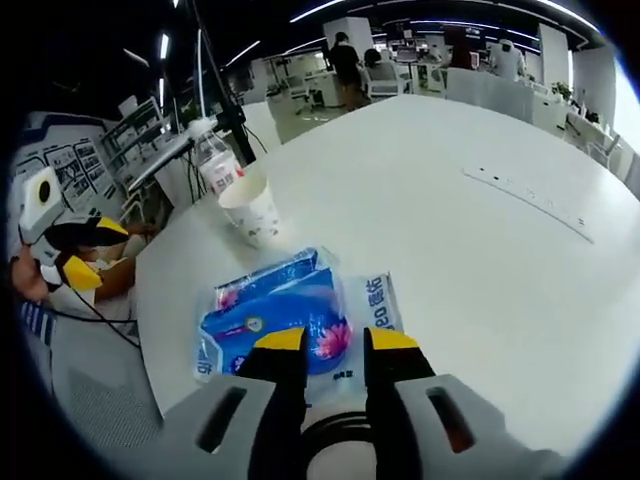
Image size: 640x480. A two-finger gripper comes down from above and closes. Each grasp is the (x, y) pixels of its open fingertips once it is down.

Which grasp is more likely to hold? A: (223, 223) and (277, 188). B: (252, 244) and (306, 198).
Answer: A

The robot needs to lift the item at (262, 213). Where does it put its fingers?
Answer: [[223, 225], [282, 190]]

